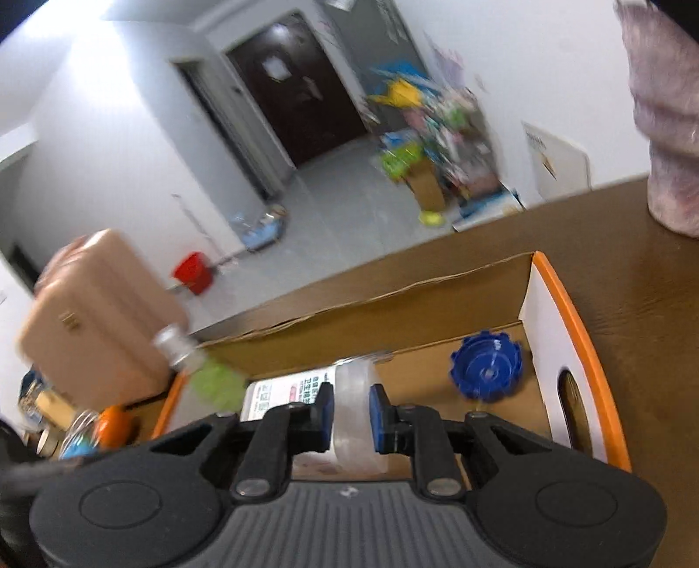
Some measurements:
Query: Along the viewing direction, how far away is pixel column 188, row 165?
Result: Roughly 220.1 centimetres.
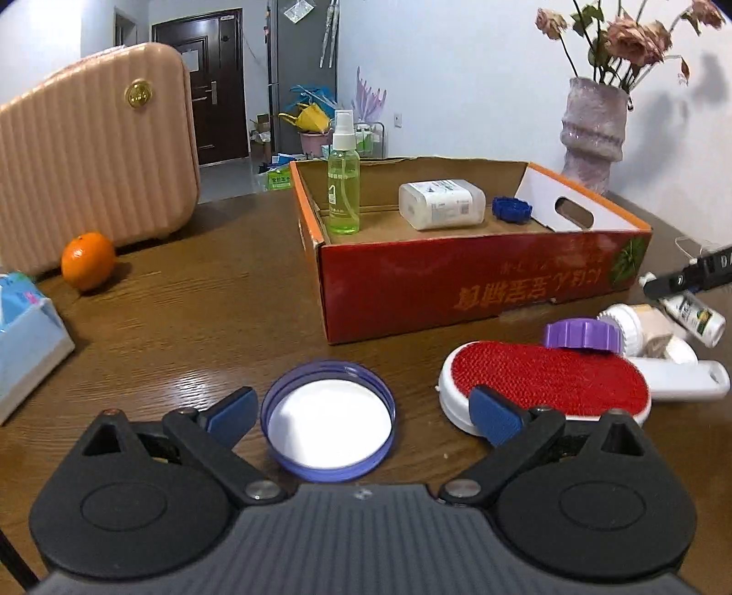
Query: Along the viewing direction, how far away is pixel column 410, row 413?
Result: Roughly 17.9 centimetres.
